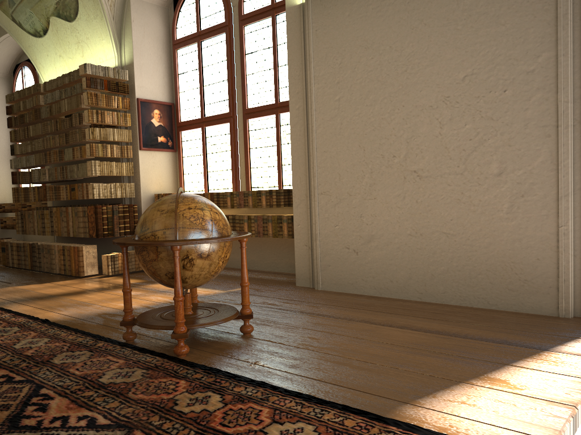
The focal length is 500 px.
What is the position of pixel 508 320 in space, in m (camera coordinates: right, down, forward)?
(2.17, 0.93, 5.02)

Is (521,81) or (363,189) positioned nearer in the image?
(521,81)

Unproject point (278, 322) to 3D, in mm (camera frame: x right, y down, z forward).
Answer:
(-123, 997, 5301)

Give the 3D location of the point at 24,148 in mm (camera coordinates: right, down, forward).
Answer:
(-5763, -1713, 10906)

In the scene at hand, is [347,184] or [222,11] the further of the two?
[222,11]

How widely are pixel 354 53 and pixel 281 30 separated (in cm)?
246

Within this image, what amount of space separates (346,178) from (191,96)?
187 inches

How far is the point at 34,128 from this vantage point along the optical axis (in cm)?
1041

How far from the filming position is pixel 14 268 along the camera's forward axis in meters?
10.8

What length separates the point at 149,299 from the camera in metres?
6.76

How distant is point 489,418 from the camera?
2.88 metres

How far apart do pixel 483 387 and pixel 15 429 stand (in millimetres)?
2923

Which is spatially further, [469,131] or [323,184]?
[323,184]

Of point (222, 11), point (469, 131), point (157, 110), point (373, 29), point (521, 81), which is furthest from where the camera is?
point (157, 110)

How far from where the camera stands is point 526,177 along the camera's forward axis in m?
5.19

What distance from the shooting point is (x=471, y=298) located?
564cm

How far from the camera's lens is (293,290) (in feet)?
23.0

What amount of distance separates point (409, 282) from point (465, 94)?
2265 mm

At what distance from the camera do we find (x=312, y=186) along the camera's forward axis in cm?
698

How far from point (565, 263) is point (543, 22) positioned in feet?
7.88

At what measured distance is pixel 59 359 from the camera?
4.19 meters

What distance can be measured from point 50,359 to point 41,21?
9.07 meters

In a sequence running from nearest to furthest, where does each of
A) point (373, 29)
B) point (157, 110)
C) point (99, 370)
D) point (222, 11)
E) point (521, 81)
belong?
point (99, 370), point (521, 81), point (373, 29), point (222, 11), point (157, 110)
